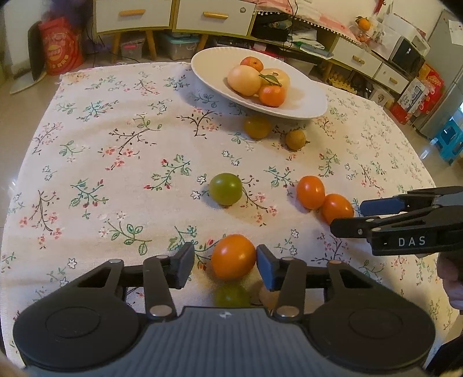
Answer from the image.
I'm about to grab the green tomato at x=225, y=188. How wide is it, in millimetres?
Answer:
30mm
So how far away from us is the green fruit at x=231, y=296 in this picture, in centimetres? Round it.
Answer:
14cm
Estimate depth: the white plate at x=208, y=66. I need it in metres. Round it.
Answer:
0.28m
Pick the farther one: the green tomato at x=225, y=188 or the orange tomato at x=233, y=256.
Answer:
The green tomato
